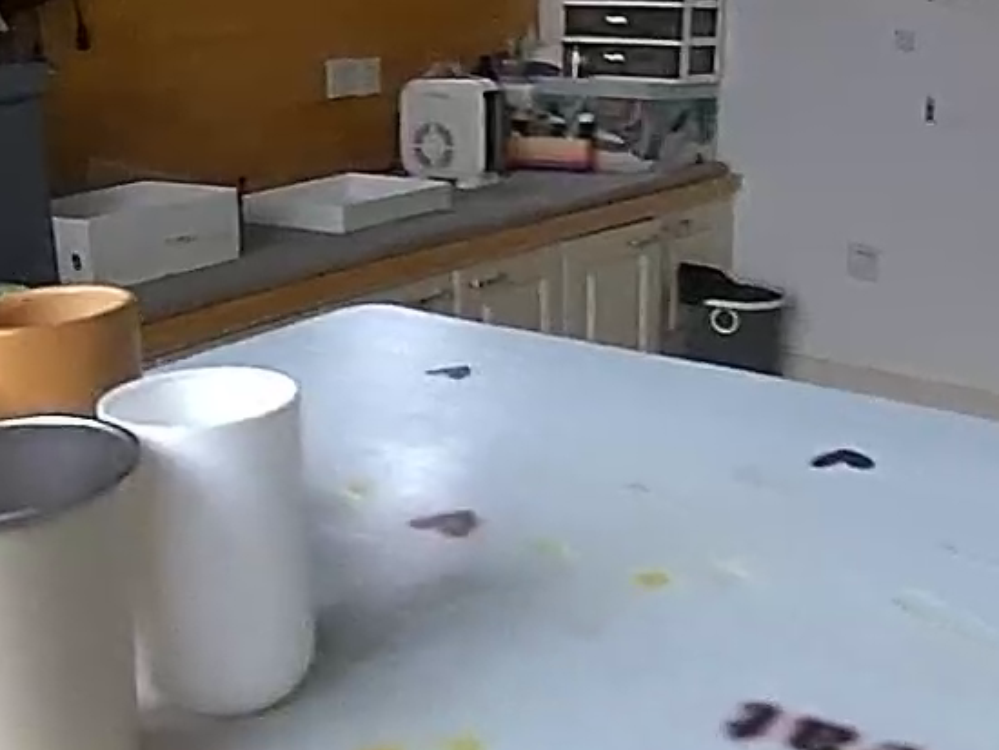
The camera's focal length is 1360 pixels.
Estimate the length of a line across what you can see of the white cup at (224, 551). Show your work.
Real size ≈ 11.3 cm
Opposite edges: (192, 365), (252, 714)
Size in pixels = √((252 - 192)² + (714 - 365)²) = 354 px
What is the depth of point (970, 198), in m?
2.866
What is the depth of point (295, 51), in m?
2.643
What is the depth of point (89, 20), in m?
2.198
